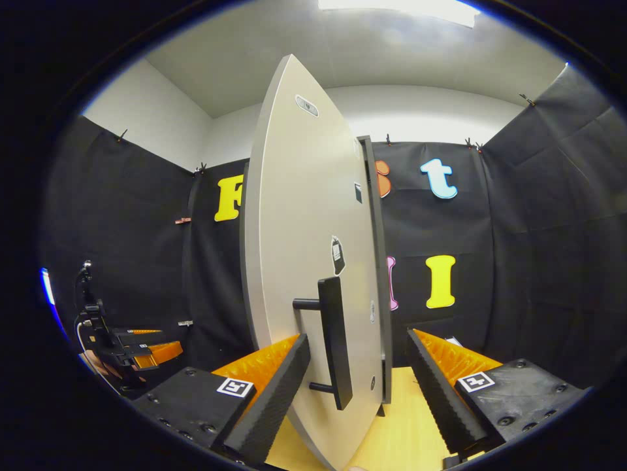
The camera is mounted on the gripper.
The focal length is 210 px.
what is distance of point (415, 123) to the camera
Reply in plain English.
Point (415, 123) has a depth from the camera of 104.8 centimeters.
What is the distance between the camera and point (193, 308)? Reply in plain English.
Point (193, 308) has a depth from the camera of 99.8 centimeters.
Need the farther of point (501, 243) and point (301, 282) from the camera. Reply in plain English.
Checking point (501, 243) against point (301, 282), the farther from the camera turns out to be point (501, 243).
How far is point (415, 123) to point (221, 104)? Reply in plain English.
Measured point to point, point (415, 123) and point (221, 104) are 174.0 centimeters apart.
